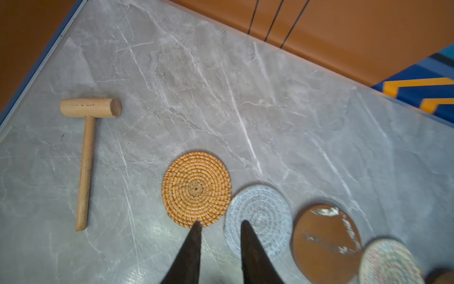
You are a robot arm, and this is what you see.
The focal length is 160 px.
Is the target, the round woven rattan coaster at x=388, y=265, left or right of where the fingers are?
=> right
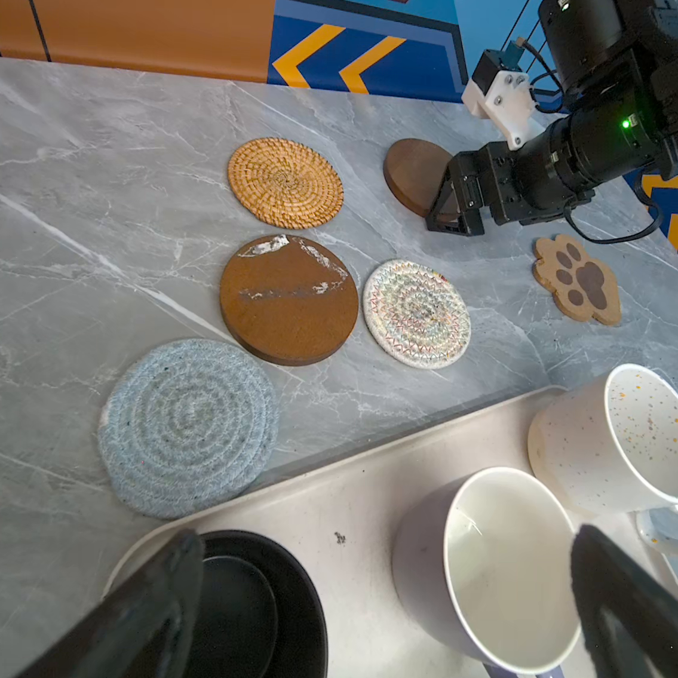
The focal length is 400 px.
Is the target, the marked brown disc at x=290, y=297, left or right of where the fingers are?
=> left
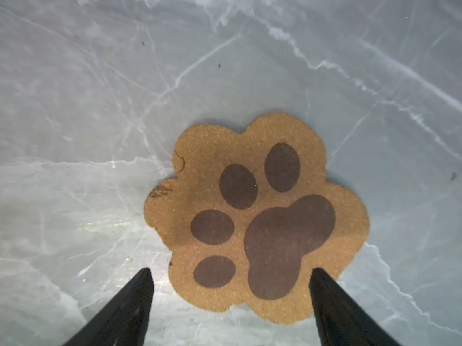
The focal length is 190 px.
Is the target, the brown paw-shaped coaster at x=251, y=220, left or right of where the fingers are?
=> right
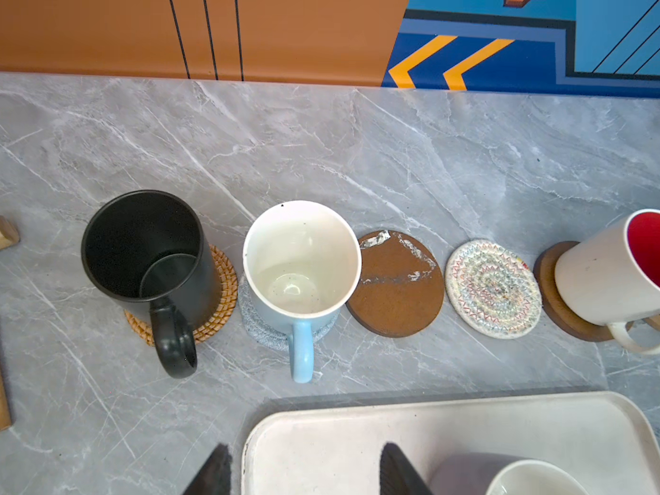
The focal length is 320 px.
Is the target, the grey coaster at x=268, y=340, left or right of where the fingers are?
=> left
